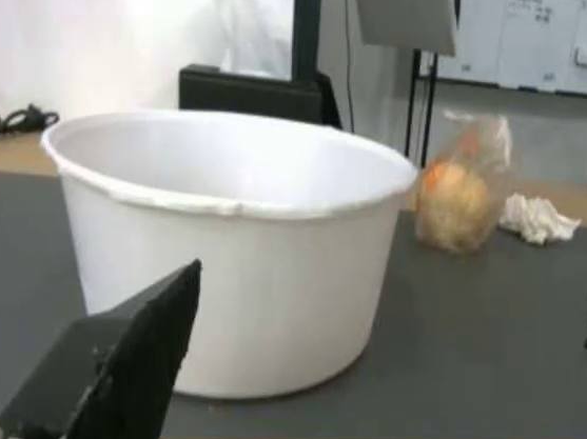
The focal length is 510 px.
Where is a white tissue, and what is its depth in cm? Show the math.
Pixel: (529, 217)
Edges: (527, 240), (549, 201)
Span in the image = √((549 − 527)² + (240 − 201)²) = 45 px
Actual span ≈ 4.8 cm
Depth = focal length × actual span / span in the image = 510 × 4.8 / 45 = 54.4 cm
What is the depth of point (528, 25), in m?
2.869
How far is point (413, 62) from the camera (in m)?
2.757
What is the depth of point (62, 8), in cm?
75.0
